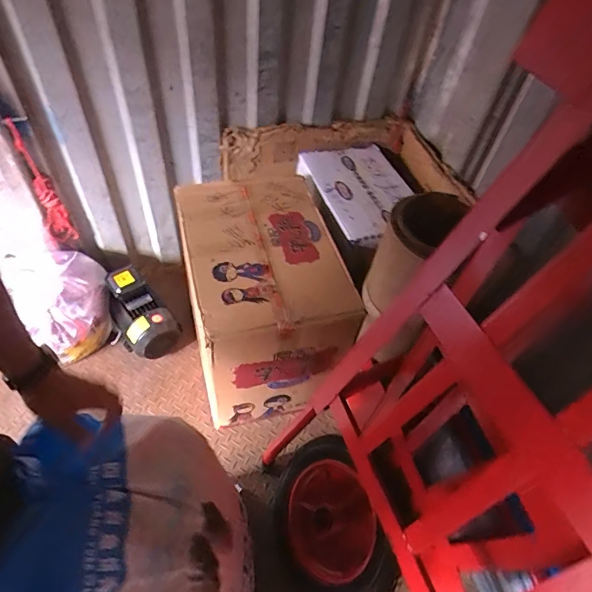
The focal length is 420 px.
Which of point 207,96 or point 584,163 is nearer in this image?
point 584,163

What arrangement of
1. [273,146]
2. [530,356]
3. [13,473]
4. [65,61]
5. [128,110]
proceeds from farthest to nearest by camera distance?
[273,146]
[128,110]
[65,61]
[530,356]
[13,473]

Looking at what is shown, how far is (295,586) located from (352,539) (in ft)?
0.750

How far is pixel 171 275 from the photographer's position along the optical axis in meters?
1.617

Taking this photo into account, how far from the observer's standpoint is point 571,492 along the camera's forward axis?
470 millimetres

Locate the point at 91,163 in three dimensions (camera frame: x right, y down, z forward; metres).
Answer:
(-0.636, -0.412, 1.300)

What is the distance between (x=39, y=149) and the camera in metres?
1.204

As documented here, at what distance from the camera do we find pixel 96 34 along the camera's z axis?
1042mm

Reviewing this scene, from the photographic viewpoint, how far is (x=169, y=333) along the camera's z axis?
1.462 m

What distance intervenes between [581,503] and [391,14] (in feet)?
4.541

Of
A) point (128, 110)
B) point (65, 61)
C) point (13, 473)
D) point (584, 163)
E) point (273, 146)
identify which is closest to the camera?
point (584, 163)

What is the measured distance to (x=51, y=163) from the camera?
124.8 cm

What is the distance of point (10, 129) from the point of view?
113.8 cm

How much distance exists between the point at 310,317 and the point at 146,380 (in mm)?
735

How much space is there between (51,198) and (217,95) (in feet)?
1.961

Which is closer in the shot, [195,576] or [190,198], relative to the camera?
[195,576]

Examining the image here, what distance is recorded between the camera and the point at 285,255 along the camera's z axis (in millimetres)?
1109

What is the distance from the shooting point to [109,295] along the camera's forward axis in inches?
54.53

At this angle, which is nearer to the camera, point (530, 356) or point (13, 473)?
point (13, 473)

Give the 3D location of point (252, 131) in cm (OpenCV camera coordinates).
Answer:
(-13.8, -52.6, 133.5)

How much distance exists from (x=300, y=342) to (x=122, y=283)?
0.708 metres

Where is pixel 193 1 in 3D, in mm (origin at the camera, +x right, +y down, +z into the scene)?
(-261, -747, 1061)

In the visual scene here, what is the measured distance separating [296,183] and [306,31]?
1.362 ft
